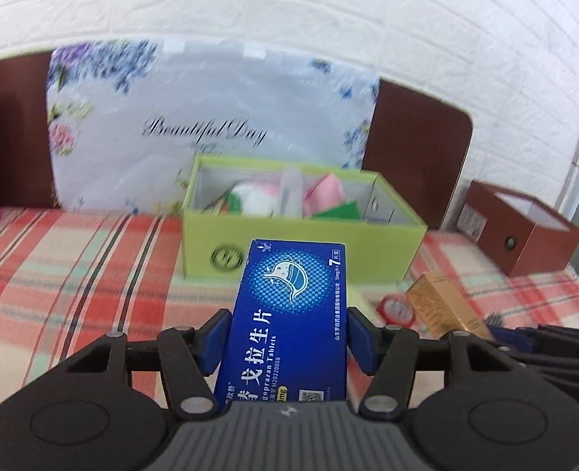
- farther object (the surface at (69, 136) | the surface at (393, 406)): the surface at (69, 136)
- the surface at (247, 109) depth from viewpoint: 39.8cm
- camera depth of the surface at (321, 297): 14.2cm
